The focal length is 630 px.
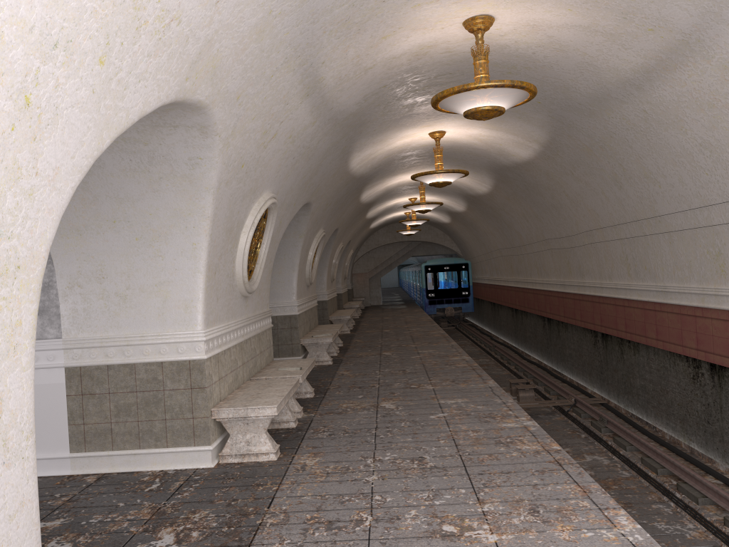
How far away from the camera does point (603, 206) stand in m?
10.3

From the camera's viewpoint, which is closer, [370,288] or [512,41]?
[512,41]

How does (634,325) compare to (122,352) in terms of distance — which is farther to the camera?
(634,325)

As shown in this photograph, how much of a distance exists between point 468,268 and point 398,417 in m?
20.7

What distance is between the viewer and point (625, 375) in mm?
10882

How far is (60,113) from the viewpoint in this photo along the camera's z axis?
110 inches

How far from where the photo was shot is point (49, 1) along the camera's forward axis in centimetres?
240

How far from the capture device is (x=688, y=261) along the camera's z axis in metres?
8.08

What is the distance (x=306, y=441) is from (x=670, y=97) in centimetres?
510

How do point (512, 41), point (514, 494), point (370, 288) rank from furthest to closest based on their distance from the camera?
1. point (370, 288)
2. point (512, 41)
3. point (514, 494)

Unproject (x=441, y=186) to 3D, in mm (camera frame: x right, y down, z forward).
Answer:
(1321, -1493, 10897)

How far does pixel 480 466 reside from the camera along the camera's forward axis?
5.20 metres

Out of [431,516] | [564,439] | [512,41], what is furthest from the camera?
[564,439]

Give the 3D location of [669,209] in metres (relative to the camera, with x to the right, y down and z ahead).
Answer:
(3.94, -0.83, 8.15)

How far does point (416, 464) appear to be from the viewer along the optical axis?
5.37 meters

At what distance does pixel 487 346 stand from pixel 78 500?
1690 cm

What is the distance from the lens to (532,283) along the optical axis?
16.9 m

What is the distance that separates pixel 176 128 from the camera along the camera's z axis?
4662mm

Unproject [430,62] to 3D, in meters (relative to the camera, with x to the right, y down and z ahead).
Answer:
(0.74, -2.37, 7.09)

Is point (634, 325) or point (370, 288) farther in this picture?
point (370, 288)

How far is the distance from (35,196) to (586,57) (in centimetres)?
572

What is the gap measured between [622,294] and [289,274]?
580 centimetres

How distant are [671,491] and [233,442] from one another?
500cm
